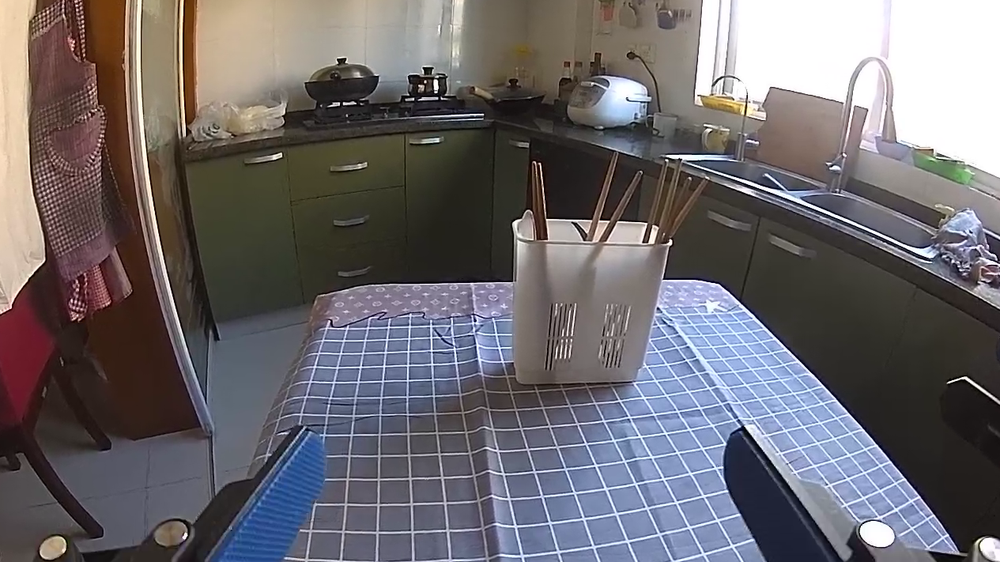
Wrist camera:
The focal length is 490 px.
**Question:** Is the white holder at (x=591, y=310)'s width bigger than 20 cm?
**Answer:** No.

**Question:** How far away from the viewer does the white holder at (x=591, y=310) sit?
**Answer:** 45.3 cm from the camera.

